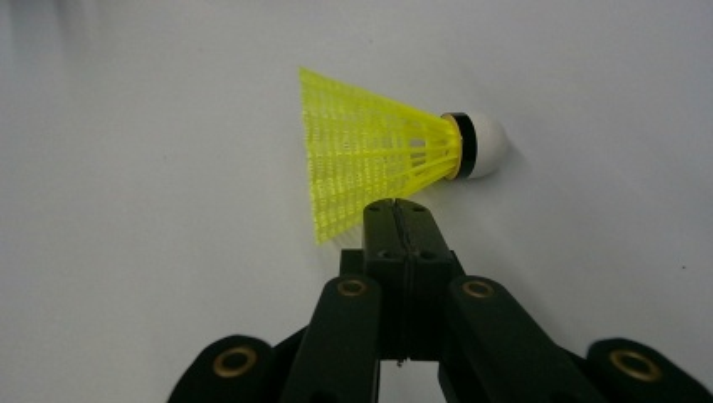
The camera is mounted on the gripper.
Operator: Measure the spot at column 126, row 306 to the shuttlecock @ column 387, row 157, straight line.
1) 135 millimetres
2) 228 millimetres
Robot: 1) 135 millimetres
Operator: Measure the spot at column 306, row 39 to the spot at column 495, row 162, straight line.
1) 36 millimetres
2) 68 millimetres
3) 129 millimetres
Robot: 3) 129 millimetres
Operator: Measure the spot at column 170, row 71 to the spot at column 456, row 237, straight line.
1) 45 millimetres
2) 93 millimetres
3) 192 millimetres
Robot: 3) 192 millimetres
